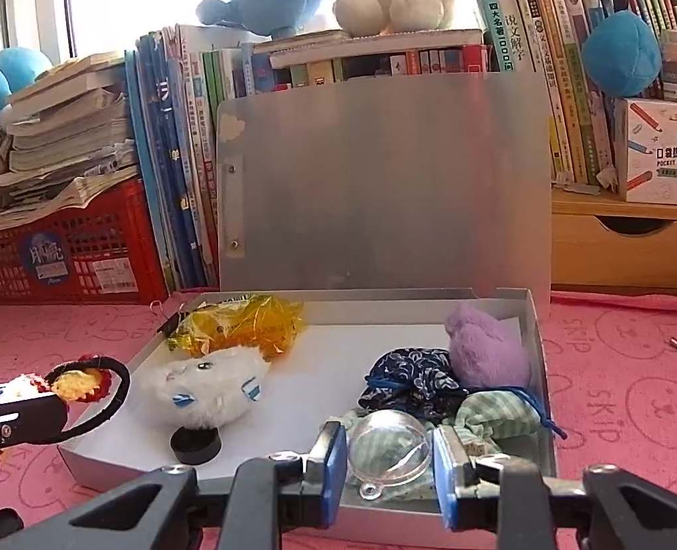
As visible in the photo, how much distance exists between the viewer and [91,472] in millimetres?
265

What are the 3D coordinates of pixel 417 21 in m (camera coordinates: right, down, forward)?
(0.068, -0.239, 0.419)

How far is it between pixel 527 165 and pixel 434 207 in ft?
0.290

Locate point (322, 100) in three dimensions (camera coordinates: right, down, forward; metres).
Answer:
(-0.017, -0.162, 0.442)

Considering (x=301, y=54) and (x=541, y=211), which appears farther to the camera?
(x=301, y=54)

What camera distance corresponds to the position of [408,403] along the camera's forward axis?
10.39 inches

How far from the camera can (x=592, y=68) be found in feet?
1.232

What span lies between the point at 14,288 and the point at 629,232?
0.768 meters

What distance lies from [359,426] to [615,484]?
7.35 inches

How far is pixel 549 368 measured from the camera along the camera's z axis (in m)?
0.331

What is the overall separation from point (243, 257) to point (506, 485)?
42.0cm

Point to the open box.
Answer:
[541,319]

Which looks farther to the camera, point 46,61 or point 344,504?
point 46,61

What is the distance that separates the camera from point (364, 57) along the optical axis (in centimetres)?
44.1

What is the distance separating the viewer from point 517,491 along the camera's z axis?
76 mm

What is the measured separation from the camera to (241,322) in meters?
0.372

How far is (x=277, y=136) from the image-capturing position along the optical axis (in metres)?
0.459

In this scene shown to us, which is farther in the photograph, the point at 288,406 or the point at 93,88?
the point at 93,88

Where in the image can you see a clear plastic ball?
[390, 446]
